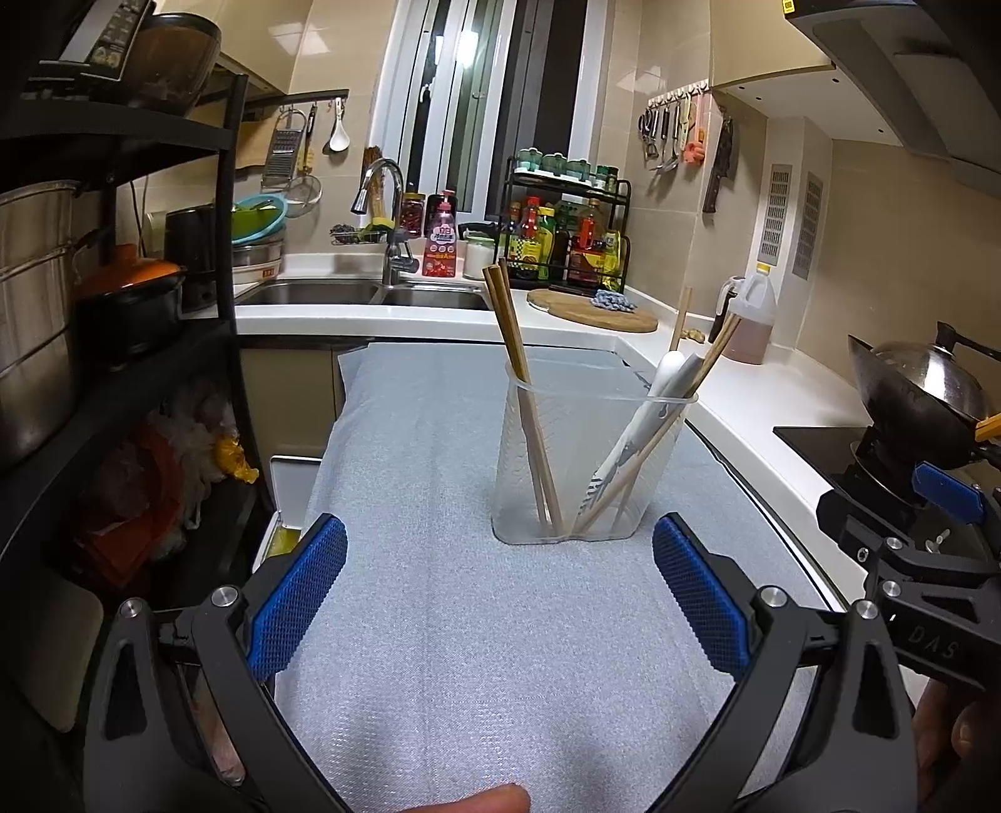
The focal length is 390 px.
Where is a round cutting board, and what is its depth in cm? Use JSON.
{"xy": [575, 309], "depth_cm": 88.9}
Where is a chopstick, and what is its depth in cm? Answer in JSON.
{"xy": [498, 286], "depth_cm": 25.4}
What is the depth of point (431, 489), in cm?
37.7
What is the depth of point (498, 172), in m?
1.174
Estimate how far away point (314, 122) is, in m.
0.889
